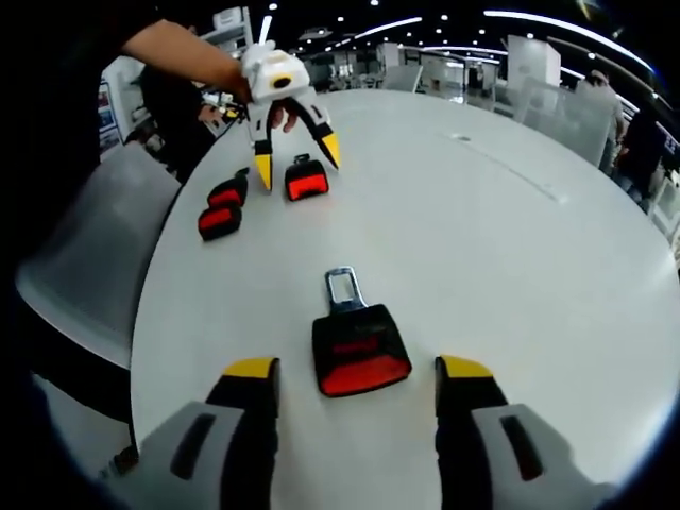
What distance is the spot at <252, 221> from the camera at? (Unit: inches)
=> 9.7 in.
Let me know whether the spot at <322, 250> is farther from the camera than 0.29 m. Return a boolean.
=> False
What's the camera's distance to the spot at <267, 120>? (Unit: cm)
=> 24.6 cm.
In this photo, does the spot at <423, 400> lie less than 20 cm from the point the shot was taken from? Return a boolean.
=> True
